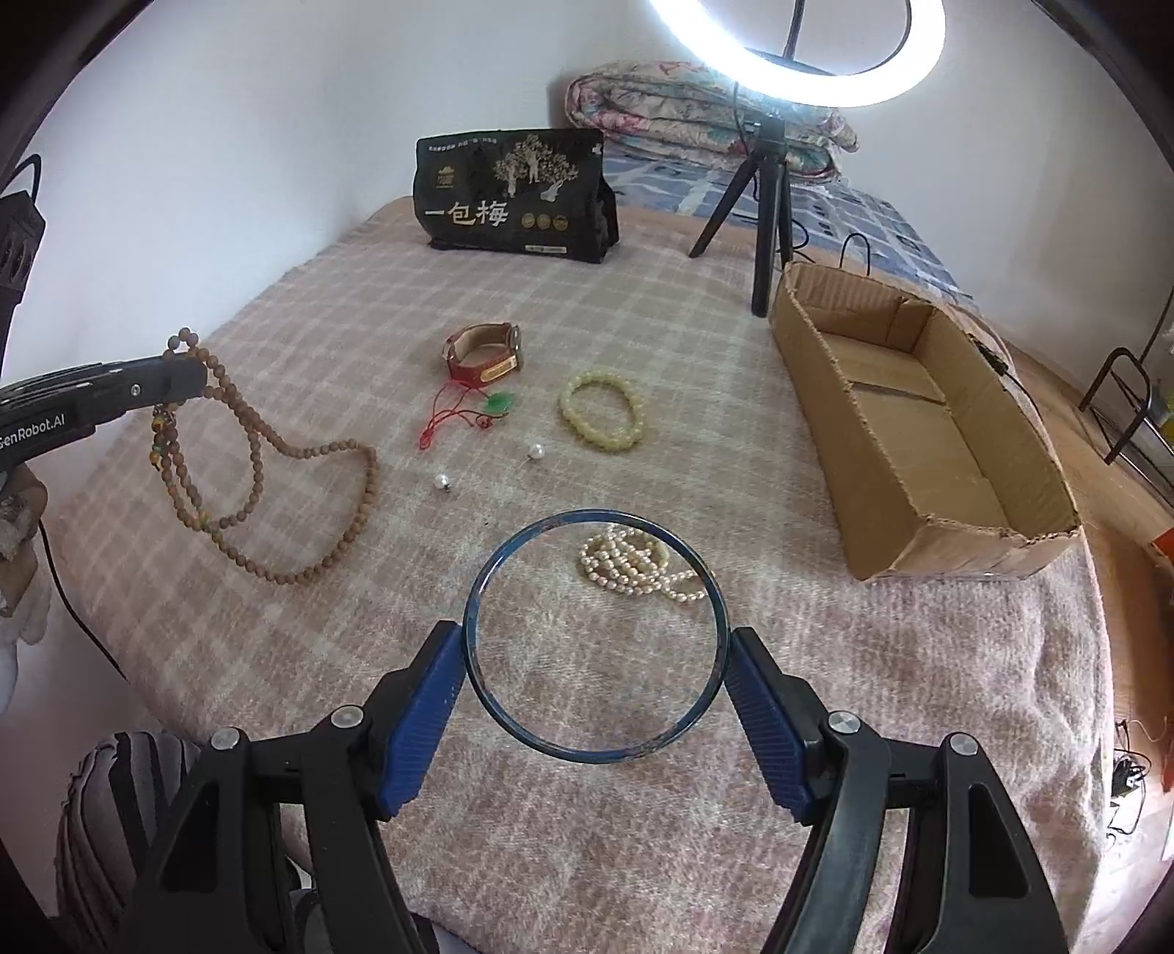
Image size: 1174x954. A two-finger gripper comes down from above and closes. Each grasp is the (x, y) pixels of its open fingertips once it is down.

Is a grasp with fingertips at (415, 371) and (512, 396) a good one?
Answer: No

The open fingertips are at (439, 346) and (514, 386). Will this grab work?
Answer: Yes

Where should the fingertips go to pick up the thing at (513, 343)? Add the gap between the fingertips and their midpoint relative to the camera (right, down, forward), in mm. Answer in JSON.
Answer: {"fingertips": [[433, 368], [536, 346]], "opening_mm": 77, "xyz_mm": [-76, -110, 305]}

